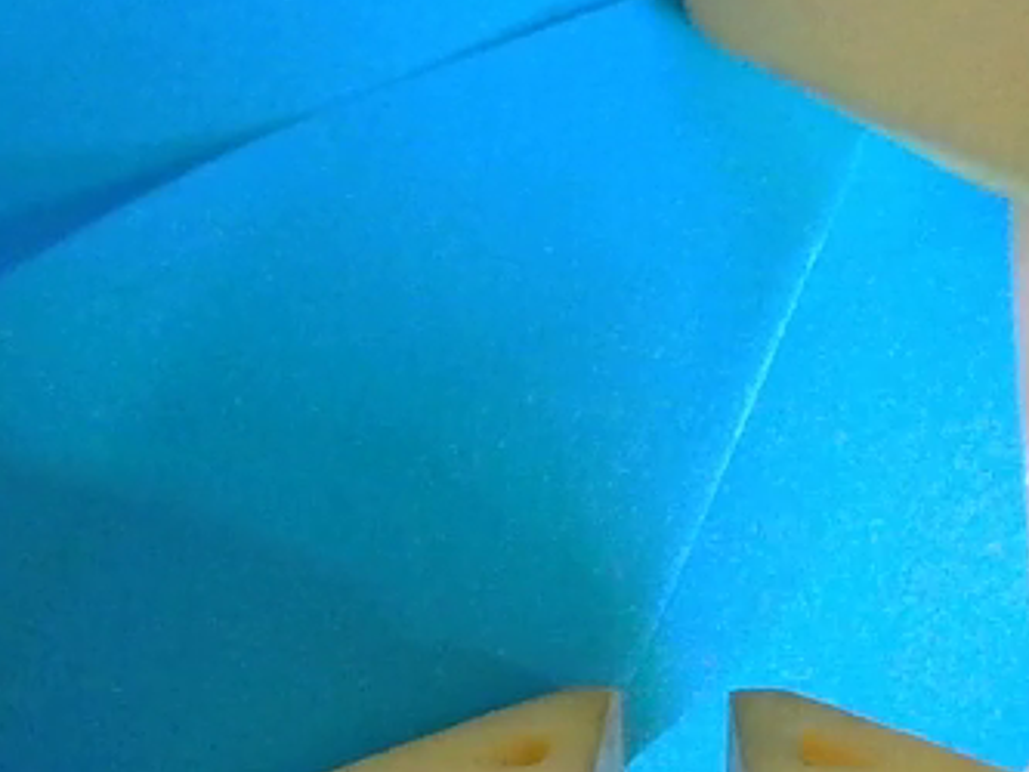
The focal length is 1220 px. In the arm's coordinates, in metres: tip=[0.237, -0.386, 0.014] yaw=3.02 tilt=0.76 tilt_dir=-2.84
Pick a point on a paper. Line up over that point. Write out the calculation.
Paper: at (285, 328)
Spot straight below the gripper: (655, 666)
Error right in the image ≈ -0.028 m
Error up in the image ≈ 0.033 m
Image right, in the arm's axes = (cos(yaw), sin(yaw)) = (cos(3.02), sin(3.02)) = (-0.993, 0.121)
Image up, in the arm's axes = (-sin(yaw), cos(yaw)) = (-0.121, -0.993)
Move = error right * image right + error up * image up = -0.028 * (-0.993, 0.121) + 0.033 * (-0.121, -0.993) = (0.024, -0.036) m
Goal = tip + move = (0.237, -0.386) + (0.024, -0.036) = (0.261, -0.422) m
Distance to move = sqrt(0.024^2 + (-0.036)^2) = 0.043 m
Lined up already (within 0.02 m)? 0.043 >= 0.02, so no
